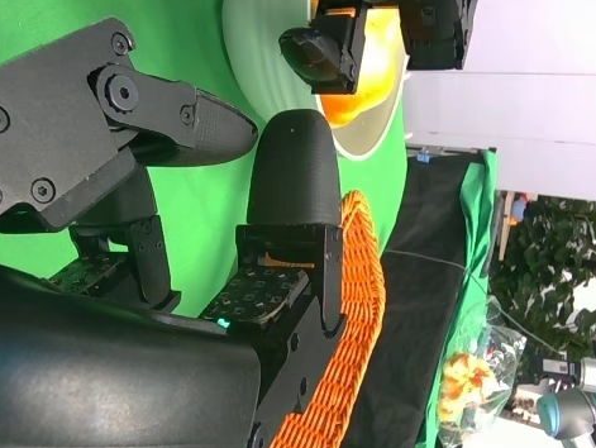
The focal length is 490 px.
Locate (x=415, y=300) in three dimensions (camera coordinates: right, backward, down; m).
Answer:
(0.250, -1.060, 0.164)

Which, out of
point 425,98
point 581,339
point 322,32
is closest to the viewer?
point 322,32

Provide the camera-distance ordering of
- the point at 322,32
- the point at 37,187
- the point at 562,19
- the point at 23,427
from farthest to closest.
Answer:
1. the point at 562,19
2. the point at 322,32
3. the point at 37,187
4. the point at 23,427

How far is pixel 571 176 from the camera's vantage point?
8.847 feet

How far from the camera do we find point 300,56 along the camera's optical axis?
0.847ft

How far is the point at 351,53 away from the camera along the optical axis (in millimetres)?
286

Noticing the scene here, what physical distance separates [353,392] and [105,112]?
1.388ft

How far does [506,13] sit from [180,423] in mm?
2552

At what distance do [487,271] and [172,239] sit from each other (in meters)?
1.10

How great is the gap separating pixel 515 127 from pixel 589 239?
9.407 ft

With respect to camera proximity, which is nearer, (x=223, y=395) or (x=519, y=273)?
(x=223, y=395)

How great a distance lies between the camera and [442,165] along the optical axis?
128.8cm

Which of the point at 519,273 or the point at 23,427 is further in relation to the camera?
the point at 519,273

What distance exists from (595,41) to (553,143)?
0.55 meters

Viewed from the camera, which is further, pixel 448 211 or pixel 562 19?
pixel 562 19

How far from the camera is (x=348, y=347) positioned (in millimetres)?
503

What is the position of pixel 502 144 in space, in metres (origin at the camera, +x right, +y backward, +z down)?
(1.096, -2.711, -0.422)

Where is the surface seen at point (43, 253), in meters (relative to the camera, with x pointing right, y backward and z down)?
(-0.128, -0.238, 0.015)

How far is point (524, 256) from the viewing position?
15.612 ft

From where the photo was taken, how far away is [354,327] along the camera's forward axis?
0.52 meters

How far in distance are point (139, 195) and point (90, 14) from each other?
0.14m

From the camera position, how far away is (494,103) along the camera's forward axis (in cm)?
255.9

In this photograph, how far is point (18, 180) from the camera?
87mm
